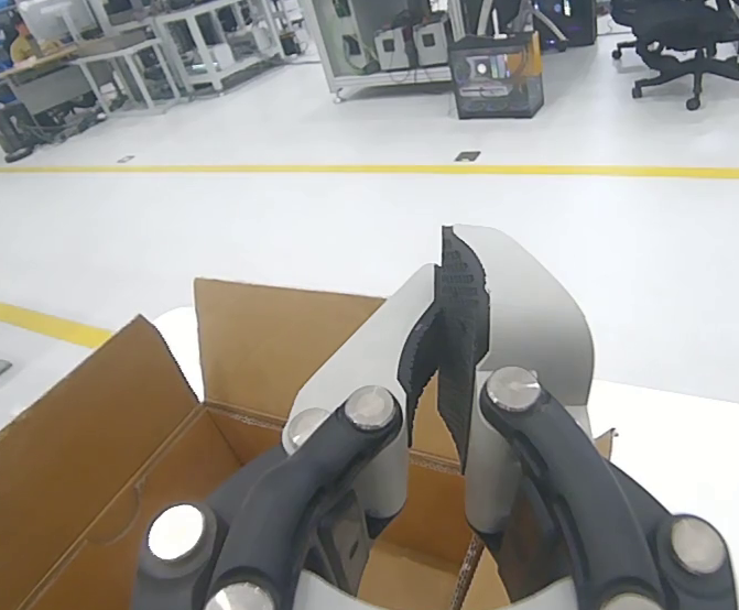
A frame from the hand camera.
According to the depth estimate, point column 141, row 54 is 15.9 feet from the camera.
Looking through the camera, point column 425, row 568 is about 1.6 feet away.
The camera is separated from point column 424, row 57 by 10.8 feet.
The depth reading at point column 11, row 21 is 16.8 feet.
